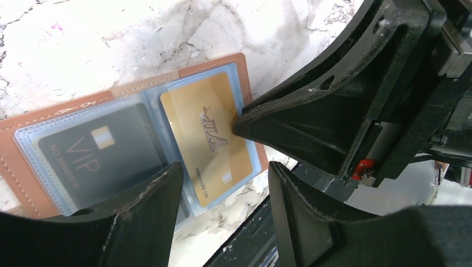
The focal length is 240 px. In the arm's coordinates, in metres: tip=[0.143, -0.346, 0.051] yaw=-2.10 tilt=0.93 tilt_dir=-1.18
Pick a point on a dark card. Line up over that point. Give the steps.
Dark card: pixel (103, 155)
Spot straight below the gripper: (195, 154)
Offset right in the image ≈ -0.061 m
Offset up in the image ≈ 0.009 m
Image right, in the arm's axes = (cos(yaw), sin(yaw)) = (cos(-2.10), sin(-2.10)) = (-0.505, -0.863)
Image up, in the arm's axes = (-sin(yaw), cos(yaw)) = (0.863, -0.505)
Move = offset right × image right + offset up × image up = -0.061 × (-0.505, -0.863) + 0.009 × (0.863, -0.505) = (0.039, 0.048) m
Target = tip + move = (0.143, -0.346) + (0.039, 0.048) = (0.182, -0.298) m
Length of the move = √(0.039² + 0.048²) = 0.062 m
Lined up before the move (within 0.02 m)? 0.062 ≥ 0.02, so no
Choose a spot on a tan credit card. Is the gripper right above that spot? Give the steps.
Tan credit card: pixel (198, 104)
Spot straight below the gripper: (195, 154)
Offset right in the image ≈ 0.003 m
Offset up in the image ≈ 0.036 m
Image right, in the arm's axes = (cos(yaw), sin(yaw)) = (cos(-2.10), sin(-2.10)) = (-0.505, -0.863)
Image up, in the arm's axes = (-sin(yaw), cos(yaw)) = (0.863, -0.505)
Move = offset right × image right + offset up × image up = 0.003 × (-0.505, -0.863) + 0.036 × (0.863, -0.505) = (0.030, -0.021) m
Target = tip + move = (0.143, -0.346) + (0.030, -0.021) = (0.173, -0.367) m
Length of the move = √(0.030² + (-0.021)²) = 0.037 m
Lined up (within 0.02 m)? 0.037 ≥ 0.02, so no
